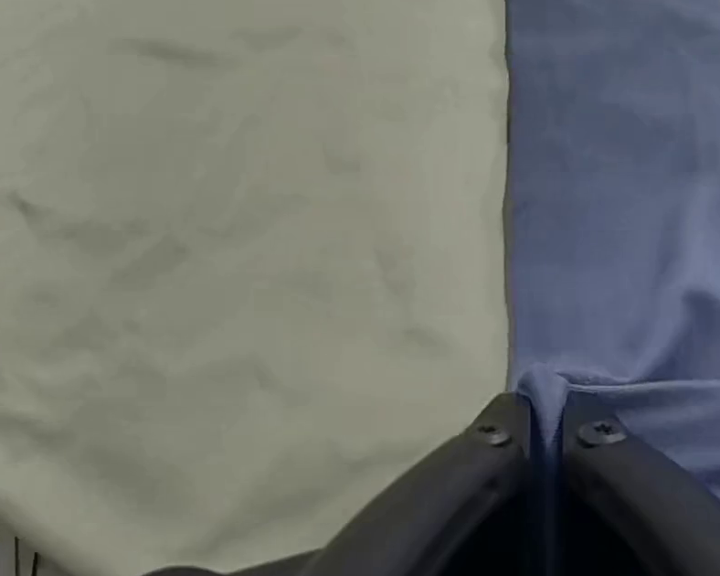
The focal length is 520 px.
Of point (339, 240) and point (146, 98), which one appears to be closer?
point (339, 240)

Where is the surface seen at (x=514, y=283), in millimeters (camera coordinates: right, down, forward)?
(49, -1, 161)

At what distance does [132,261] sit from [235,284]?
1.76 inches

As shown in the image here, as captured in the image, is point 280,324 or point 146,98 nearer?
point 280,324

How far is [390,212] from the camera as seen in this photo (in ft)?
0.60

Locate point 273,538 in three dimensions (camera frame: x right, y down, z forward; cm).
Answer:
(-2.8, 6.9, 13.8)

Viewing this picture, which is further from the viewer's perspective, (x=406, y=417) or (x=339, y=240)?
(x=339, y=240)

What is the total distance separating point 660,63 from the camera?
211 mm

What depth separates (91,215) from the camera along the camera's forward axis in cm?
20.0

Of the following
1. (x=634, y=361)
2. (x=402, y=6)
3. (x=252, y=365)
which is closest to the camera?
(x=634, y=361)

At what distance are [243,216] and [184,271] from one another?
0.03 m

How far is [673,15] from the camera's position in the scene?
23.2 cm

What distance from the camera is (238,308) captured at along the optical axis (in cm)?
17.1

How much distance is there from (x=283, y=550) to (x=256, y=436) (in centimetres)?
3.3

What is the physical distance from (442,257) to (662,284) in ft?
0.24

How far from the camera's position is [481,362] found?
0.490 ft

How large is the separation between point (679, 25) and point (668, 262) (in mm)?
176

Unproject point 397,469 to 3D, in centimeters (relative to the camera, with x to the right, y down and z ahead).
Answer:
(0.8, 5.0, 14.1)

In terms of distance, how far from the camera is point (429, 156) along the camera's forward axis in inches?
7.66

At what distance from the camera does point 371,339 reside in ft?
0.52

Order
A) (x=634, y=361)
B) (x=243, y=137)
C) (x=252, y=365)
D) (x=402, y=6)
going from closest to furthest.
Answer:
(x=634, y=361)
(x=252, y=365)
(x=243, y=137)
(x=402, y=6)

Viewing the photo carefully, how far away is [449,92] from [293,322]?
4.87 inches

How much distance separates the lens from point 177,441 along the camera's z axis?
15.3cm
